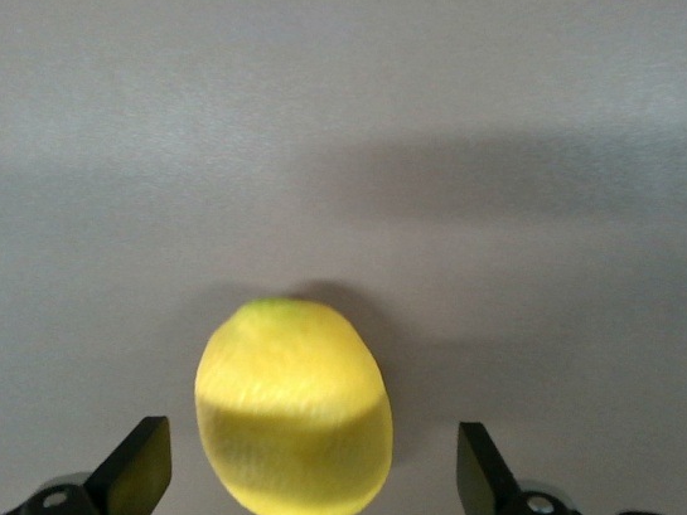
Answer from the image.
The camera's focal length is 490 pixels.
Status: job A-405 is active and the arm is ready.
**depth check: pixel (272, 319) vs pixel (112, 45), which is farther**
pixel (112, 45)

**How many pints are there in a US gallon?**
There are eight pints in a US gallon.

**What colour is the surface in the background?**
The surface is grey.

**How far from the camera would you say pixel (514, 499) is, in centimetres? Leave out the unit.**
10.8

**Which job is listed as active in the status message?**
Job A-405

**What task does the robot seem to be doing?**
It seems to be lining up its open gripper to pick up the fruit.

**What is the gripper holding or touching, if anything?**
Nothing that can be seen

